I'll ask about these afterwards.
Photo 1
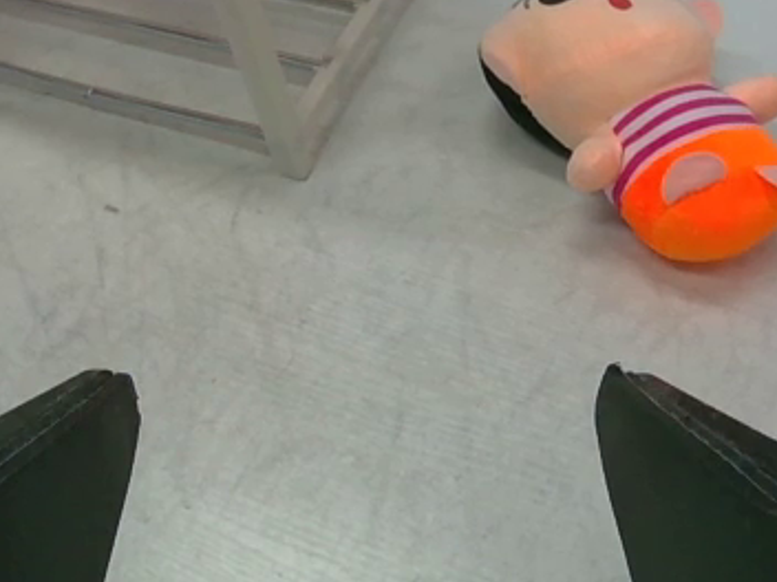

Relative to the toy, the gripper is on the left.
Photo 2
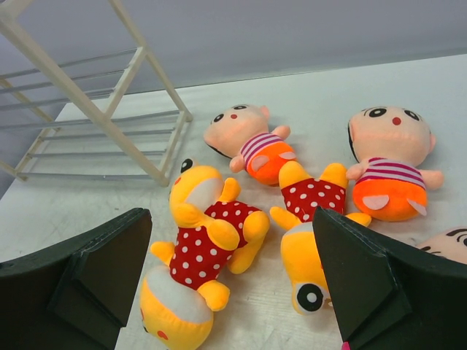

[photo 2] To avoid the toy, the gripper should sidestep left.
